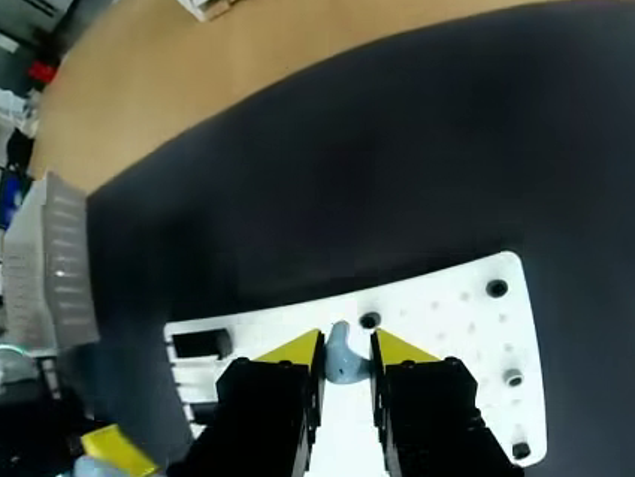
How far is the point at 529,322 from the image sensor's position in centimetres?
15.8

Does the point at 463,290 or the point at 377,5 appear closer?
the point at 463,290

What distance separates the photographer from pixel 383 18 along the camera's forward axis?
3.348ft

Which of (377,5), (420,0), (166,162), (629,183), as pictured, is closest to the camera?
(629,183)

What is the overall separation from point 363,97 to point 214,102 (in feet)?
4.278

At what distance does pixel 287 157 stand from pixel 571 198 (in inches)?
8.14

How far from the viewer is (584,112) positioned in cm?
15.0

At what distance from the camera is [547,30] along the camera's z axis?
0.161 meters

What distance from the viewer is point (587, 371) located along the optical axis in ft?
0.452

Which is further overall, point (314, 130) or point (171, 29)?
point (171, 29)

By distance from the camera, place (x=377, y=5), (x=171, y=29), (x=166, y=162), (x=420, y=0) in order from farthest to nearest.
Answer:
(x=171, y=29) → (x=377, y=5) → (x=420, y=0) → (x=166, y=162)

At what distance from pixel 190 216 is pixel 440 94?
0.231 m

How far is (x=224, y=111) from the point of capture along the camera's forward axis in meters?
0.273

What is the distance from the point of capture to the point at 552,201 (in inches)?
6.31

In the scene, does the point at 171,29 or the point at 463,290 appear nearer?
the point at 463,290

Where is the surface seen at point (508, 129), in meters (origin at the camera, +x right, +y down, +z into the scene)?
(0.126, -0.073, 0.174)

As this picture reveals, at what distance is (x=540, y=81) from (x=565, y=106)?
0.088ft

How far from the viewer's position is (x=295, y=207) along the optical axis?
23.1 cm

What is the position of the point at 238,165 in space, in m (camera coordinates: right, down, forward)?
(-0.068, -0.060, 0.256)

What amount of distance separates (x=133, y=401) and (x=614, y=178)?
0.510 meters

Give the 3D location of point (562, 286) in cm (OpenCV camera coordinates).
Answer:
(15.1, 3.3, 15.3)

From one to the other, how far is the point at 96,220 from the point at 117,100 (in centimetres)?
198.9

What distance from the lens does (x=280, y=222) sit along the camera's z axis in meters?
0.234
